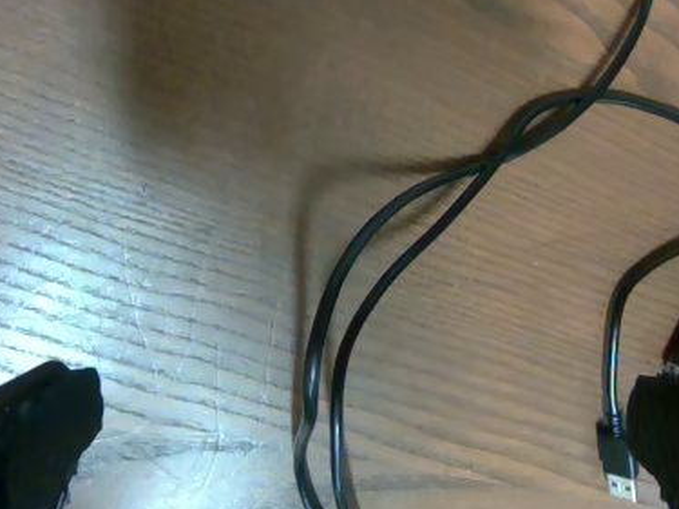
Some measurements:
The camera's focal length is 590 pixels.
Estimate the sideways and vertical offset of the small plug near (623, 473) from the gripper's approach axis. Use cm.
It's 11.8 centimetres to the right and 16.1 centimetres down.

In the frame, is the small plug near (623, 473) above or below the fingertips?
The small plug near (623, 473) appears below the fingertips in the frame.

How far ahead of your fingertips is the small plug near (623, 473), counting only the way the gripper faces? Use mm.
113 millimetres from the fingertips.

